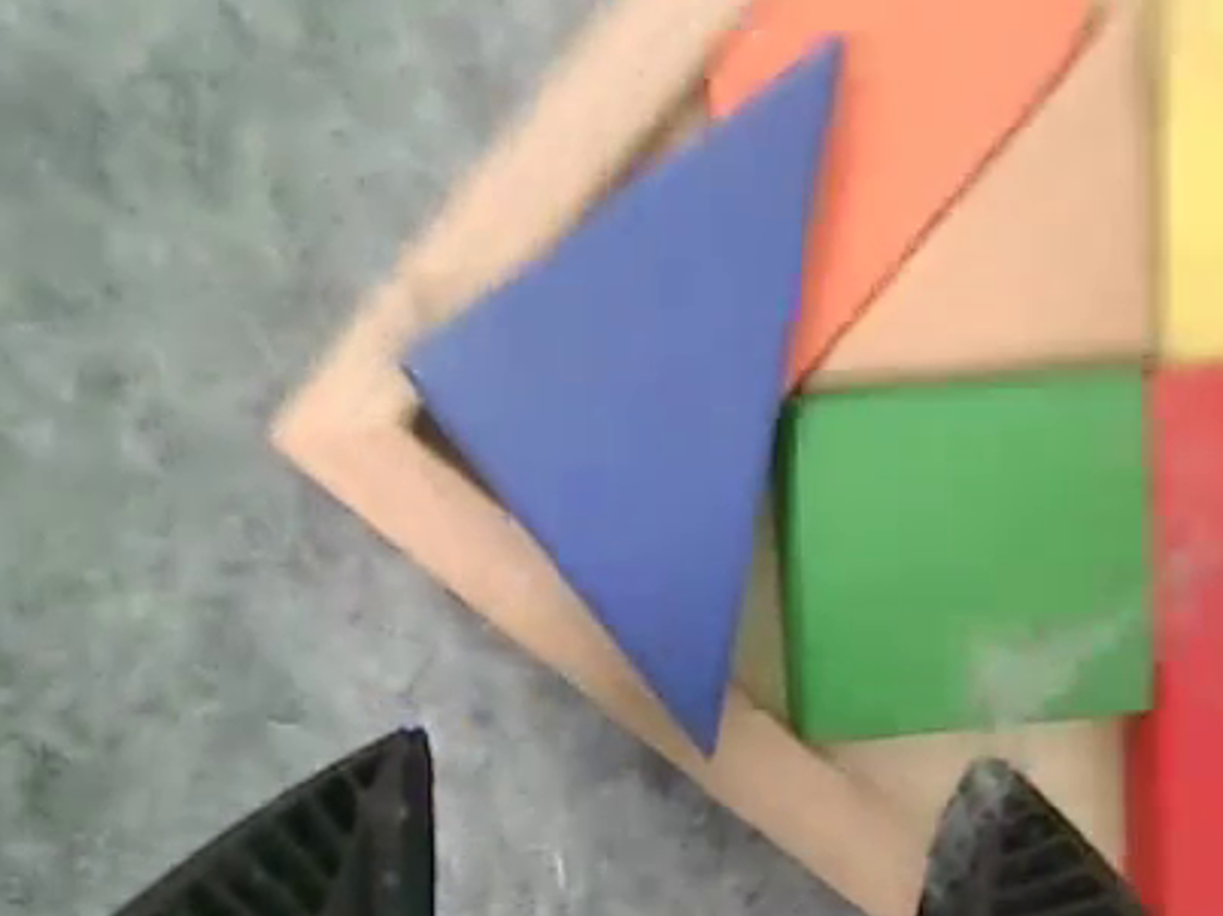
<question>Panning which way, right or left, would be sensible if you want the green square centred in the shot?</question>
<answer>right</answer>
<question>After img = np.flipud(img), which side of the blue triangle is the green square on, left or right?</question>
<answer>right</answer>
<question>With y growing downward, would a filter keeping objects whose y is greater than the y of the green square keep the blue triangle?</question>
<answer>no</answer>
<question>In top-left-origin pixel coordinates, is the y of the green square minus the y of the blue triangle negative or positive?</question>
<answer>positive</answer>
